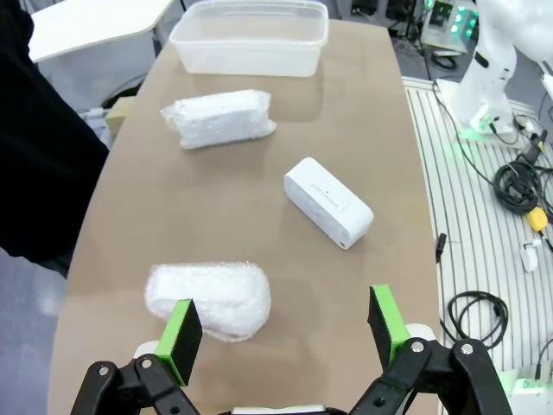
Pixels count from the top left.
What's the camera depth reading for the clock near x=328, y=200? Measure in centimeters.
~42.0 centimetres
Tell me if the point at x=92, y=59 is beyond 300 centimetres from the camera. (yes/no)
no
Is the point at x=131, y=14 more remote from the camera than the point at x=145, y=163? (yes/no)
yes
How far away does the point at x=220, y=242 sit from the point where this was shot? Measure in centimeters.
~47.0 centimetres
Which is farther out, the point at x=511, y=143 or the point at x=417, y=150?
the point at x=511, y=143
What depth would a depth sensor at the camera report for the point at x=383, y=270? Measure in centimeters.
~44.8 centimetres
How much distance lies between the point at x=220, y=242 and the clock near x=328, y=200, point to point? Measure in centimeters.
~17.5 centimetres
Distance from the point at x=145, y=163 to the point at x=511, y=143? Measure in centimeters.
~92.4 centimetres
